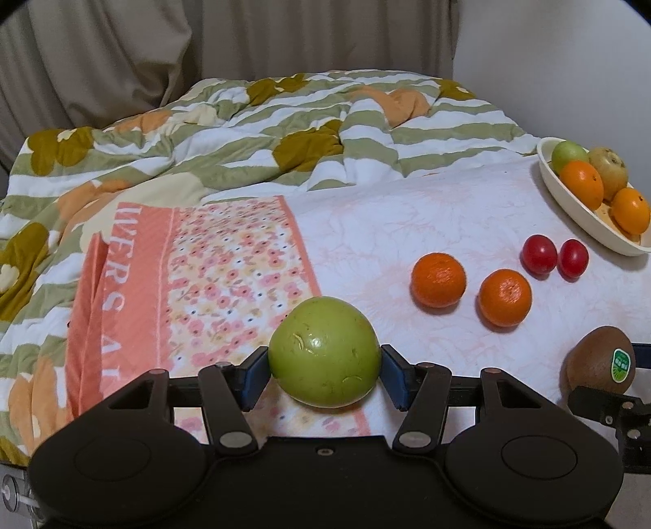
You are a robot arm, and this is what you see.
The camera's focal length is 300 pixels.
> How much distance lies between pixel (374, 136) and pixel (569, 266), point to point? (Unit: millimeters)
499 mm
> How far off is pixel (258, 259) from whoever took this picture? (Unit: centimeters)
21.8 cm
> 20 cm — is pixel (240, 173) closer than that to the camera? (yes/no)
No
